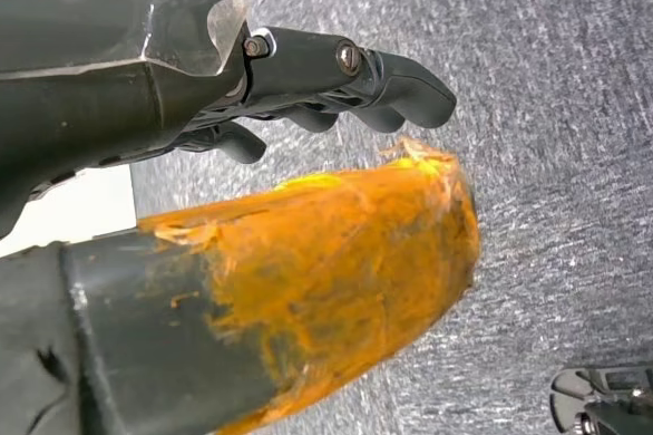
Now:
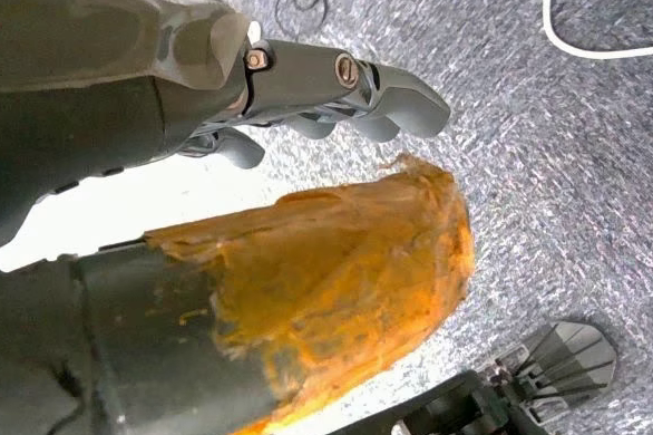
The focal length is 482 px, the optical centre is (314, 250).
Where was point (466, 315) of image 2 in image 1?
[622, 295]
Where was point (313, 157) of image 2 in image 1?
[478, 12]
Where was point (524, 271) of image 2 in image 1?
out of view
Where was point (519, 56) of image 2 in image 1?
out of view
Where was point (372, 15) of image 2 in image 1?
out of view
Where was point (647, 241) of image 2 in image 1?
out of view
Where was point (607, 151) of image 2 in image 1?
out of view
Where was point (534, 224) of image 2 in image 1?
out of view
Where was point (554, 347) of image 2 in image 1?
out of view
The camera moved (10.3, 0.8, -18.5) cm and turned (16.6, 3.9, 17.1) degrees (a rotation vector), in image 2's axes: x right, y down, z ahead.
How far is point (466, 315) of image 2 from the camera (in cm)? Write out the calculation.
Match in image 1: (622, 295)
Lens distortion: small
With the camera's turn undone = (622, 295) rotated by (-16.6, -3.9, -17.1) degrees = (610, 345)
Parallax in x = 610 − 466 = 144 px
Pixels from centre = 610 − 314 = 296 px
Depth = (focal length × move right − pixels from centre × move ahead) ÷ parallax = (482 × 10.3 − 296 × (-18.5)) ÷ 144 = (4964.6 − (-5476)) ÷ 144 = 10440.6 ÷ 144 = 72.5 cm
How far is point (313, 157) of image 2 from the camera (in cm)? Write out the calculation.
Match in image 1: (478, 12)
Lens distortion: small
With the camera's turn undone = (478, 12) rotated by (-16.6, -3.9, -17.1) degrees = (380, 141)
Parallax in x = 380 − 313 = 67 px
Pixels from centre = 380 − 314 = 66 px
Depth = (focal length × move right − pixels from centre × move ahead) ÷ parallax = (482 × 10.3 − 66 × (-18.5)) ÷ 67 = (4964.6 − (-1221)) ÷ 67 = 6185.6 ÷ 67 = 92.3 cm
